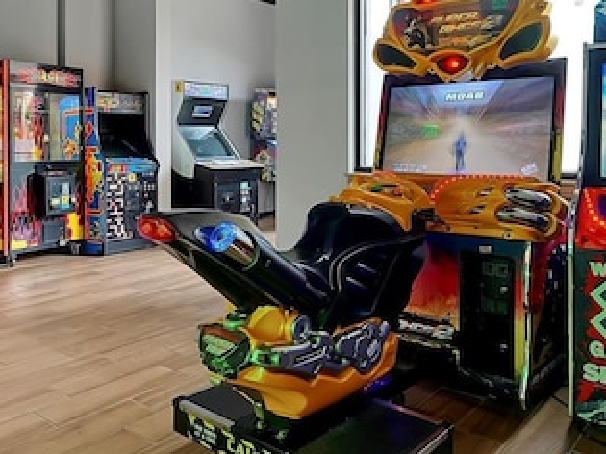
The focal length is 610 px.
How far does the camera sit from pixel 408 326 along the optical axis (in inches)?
112

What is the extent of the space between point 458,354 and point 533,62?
4.45ft

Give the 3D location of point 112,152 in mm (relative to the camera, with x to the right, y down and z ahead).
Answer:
(-2004, -792, 6524)

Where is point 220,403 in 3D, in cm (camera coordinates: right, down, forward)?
(-30, 65, 230)

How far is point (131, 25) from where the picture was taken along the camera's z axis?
6.73 meters

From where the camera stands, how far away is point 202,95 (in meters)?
7.31

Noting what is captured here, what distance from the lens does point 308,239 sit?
7.83ft

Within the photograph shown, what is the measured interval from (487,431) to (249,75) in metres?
6.99

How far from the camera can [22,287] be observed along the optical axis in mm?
4811

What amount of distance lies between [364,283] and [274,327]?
46cm

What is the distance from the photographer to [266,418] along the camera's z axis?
204 cm

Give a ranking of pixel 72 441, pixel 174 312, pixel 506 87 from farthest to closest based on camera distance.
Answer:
pixel 174 312 → pixel 506 87 → pixel 72 441

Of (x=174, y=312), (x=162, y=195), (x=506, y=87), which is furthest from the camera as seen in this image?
(x=162, y=195)

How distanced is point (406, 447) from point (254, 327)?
0.62 m

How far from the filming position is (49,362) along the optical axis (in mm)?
3139

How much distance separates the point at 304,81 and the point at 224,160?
3.26m

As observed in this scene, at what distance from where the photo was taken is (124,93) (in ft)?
21.6

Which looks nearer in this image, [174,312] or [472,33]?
[472,33]

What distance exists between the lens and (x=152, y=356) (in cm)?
321

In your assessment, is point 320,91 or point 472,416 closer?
point 472,416

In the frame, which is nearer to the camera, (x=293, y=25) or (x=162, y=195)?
(x=293, y=25)

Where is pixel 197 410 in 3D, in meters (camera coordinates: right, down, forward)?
(-0.37, 0.65, 2.21)

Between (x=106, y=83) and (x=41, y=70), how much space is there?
1.34 meters
